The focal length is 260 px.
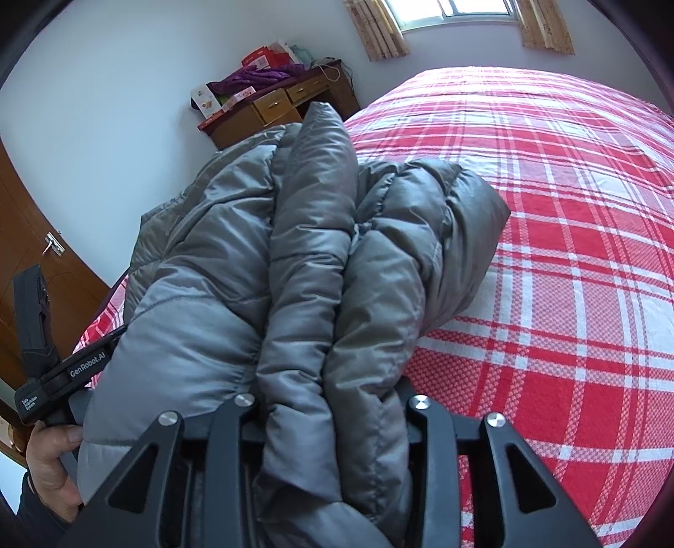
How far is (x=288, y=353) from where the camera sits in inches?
3.29

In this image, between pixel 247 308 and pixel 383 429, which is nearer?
pixel 383 429

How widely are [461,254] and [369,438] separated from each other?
85 mm

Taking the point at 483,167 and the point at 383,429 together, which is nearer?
the point at 383,429

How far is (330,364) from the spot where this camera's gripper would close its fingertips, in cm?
4.8

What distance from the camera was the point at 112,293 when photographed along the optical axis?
1.523 ft

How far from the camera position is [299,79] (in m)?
1.289

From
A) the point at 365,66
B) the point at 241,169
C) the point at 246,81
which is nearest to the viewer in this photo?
the point at 241,169

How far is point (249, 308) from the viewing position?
0.392ft

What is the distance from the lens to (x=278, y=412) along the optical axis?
0.072m

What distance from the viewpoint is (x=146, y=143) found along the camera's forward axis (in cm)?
113.4

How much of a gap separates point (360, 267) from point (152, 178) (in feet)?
5.720

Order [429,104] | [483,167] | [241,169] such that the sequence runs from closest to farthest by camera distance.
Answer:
[241,169]
[483,167]
[429,104]

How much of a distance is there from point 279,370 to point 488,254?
0.365ft

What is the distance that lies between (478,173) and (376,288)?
192mm

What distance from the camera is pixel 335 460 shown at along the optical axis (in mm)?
68

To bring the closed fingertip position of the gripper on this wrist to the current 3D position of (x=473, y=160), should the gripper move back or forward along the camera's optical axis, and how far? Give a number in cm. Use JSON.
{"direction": "forward", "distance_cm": 8.1}

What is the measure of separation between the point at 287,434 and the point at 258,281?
0.254ft

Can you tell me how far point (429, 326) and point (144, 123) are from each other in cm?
187.5

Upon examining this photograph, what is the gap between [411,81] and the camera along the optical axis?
66.9 centimetres

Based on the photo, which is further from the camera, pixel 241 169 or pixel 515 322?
pixel 241 169

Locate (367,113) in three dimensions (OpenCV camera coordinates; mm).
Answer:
(88, -389, 476)

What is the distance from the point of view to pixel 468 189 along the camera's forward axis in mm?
114

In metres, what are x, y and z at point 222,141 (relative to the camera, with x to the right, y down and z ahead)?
(-0.723, -1.003, 1.454)

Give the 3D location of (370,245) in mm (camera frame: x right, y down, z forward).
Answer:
(16, -17, 101)

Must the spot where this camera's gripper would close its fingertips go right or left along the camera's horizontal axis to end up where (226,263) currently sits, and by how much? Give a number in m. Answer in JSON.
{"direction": "left", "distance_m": 0.052}

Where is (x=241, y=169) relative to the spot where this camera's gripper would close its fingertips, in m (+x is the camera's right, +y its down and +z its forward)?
(-0.062, -0.120, 0.031)
